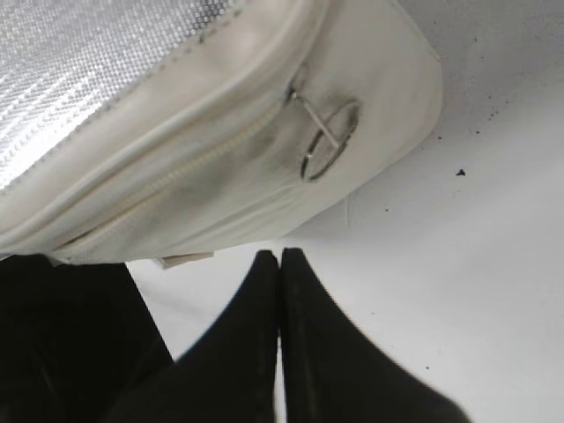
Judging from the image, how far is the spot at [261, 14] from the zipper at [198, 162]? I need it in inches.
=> 1.4in
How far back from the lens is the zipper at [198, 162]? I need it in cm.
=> 10.3cm
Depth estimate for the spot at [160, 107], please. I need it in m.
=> 0.095m
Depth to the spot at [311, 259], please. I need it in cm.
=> 22.0cm
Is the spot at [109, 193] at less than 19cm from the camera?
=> Yep
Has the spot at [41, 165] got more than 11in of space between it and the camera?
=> Nope
